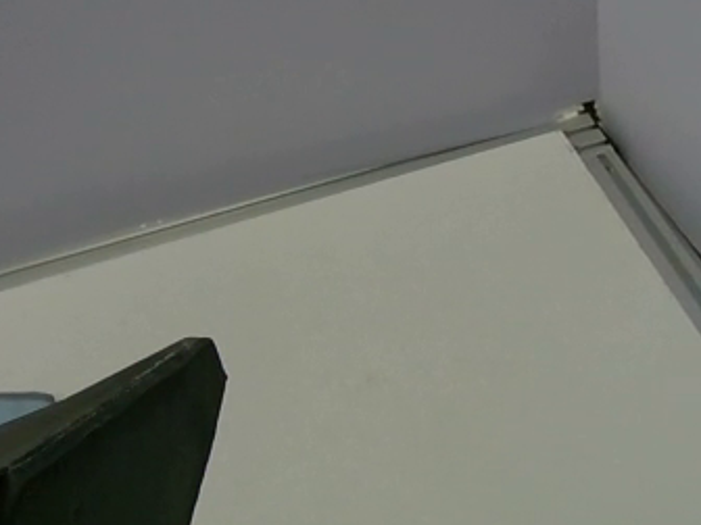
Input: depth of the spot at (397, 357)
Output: 63.2 cm.
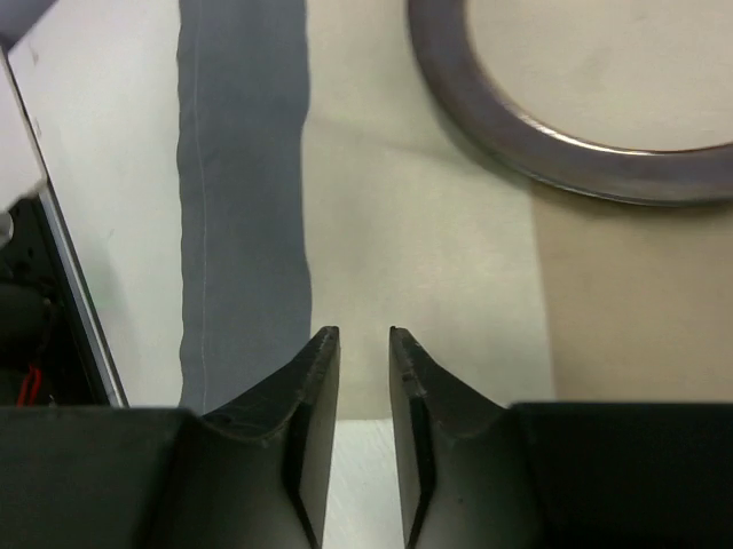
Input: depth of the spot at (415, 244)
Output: 21.8 cm.
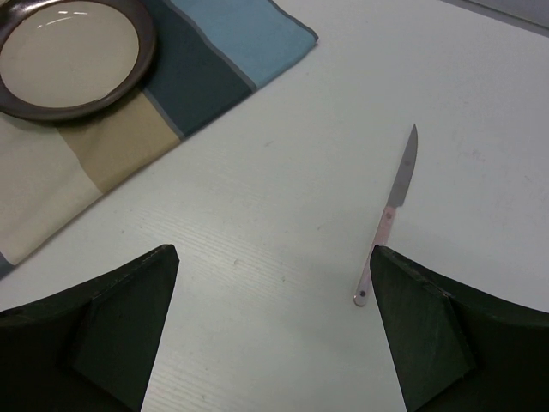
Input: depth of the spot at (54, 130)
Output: 39.1 cm.
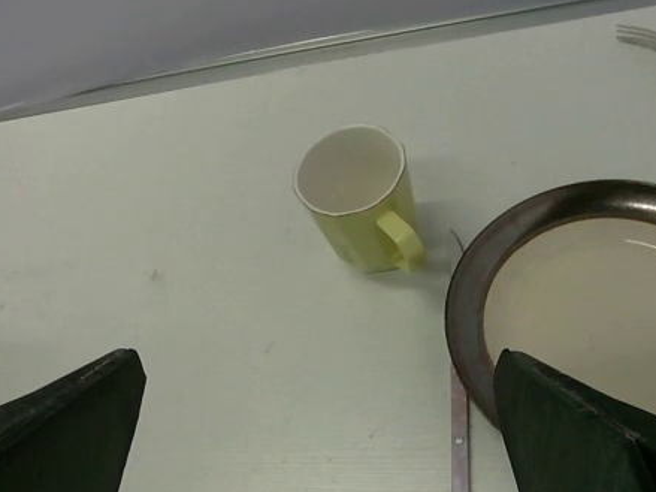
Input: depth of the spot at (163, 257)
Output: 58.1 cm.
